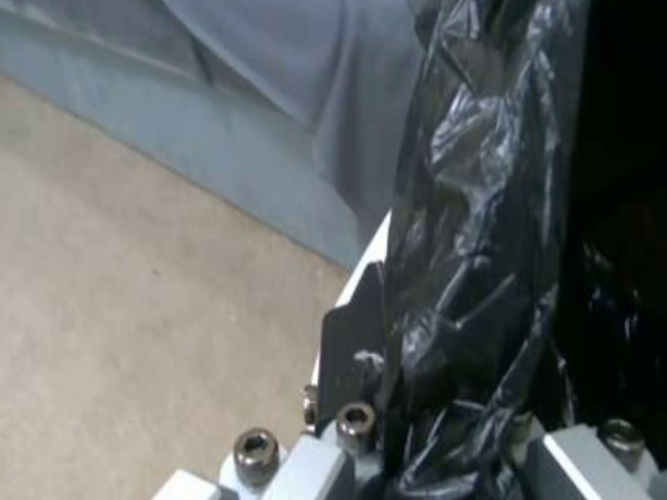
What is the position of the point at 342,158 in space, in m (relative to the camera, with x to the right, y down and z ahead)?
(0.010, -0.067, 0.508)

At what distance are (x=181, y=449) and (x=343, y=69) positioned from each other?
343 mm

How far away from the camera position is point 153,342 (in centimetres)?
64.2

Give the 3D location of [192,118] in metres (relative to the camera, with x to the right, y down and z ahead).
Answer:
(-0.195, -0.136, 0.713)

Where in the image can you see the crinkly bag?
[467,249]

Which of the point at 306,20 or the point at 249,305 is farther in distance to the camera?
the point at 249,305

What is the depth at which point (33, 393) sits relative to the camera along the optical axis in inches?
24.64

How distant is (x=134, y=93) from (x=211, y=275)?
0.903 feet

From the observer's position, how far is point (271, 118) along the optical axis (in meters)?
0.588

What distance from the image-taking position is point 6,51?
1133 millimetres

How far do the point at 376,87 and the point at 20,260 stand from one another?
630mm

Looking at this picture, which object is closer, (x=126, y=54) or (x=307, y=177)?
(x=307, y=177)

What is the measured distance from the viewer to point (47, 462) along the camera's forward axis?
22.11 inches

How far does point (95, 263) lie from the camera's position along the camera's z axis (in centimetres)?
75.4

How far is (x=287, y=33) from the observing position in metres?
0.503

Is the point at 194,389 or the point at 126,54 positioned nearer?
the point at 194,389

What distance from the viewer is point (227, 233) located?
0.738m

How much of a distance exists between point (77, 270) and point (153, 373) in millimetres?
233
